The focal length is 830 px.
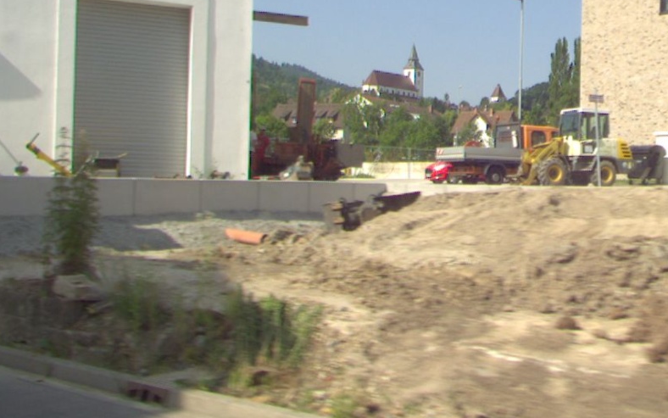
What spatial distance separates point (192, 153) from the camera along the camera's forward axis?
2017 cm

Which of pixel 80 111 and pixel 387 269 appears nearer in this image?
pixel 387 269

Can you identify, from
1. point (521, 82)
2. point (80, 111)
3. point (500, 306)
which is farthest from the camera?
point (521, 82)

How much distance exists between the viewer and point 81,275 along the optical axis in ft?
26.3

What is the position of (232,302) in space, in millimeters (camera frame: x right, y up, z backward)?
(-784, -726, -7246)

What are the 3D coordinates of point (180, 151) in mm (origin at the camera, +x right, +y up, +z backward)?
(-3422, 1310, -20573)

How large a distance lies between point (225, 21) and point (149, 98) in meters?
2.42

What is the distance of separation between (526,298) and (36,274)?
181 inches

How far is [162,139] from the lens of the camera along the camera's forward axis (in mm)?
20461

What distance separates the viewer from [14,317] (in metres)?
8.23

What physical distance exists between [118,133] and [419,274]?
13341 mm

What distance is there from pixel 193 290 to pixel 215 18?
1296 centimetres

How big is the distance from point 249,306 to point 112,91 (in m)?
13.8

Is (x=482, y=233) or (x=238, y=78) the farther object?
(x=238, y=78)

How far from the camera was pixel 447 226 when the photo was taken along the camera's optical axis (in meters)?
9.91

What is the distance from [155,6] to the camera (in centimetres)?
2028

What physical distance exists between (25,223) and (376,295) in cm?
459

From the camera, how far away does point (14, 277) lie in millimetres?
8434

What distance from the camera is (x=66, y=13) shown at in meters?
19.4

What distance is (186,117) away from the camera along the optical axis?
67.5ft

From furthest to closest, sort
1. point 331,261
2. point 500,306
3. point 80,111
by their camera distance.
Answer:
1. point 80,111
2. point 331,261
3. point 500,306

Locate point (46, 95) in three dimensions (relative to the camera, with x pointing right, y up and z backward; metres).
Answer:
(-5.90, 2.36, -19.36)

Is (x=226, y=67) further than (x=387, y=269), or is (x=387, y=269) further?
(x=226, y=67)
